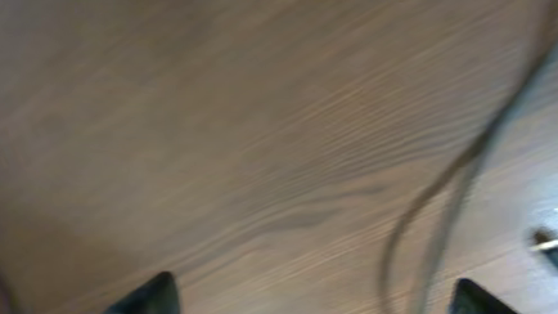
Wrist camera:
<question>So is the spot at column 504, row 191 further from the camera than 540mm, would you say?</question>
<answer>No</answer>
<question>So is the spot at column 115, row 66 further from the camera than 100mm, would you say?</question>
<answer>Yes</answer>
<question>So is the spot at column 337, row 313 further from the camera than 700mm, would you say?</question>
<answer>No</answer>
